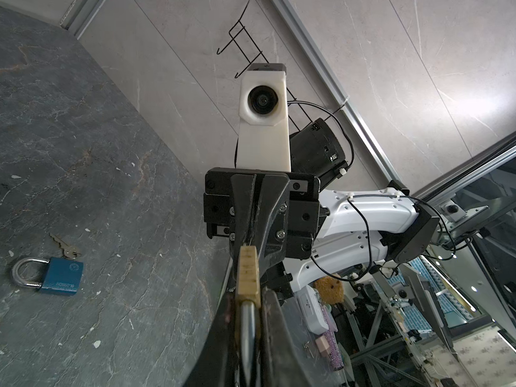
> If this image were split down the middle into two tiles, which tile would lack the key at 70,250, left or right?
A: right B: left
A
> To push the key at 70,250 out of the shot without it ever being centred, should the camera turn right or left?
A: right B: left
A
